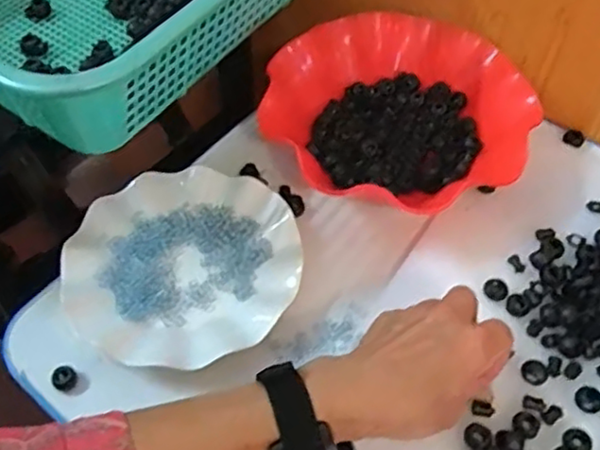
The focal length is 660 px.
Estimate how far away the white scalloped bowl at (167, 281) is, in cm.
52.0
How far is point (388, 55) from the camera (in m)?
0.560
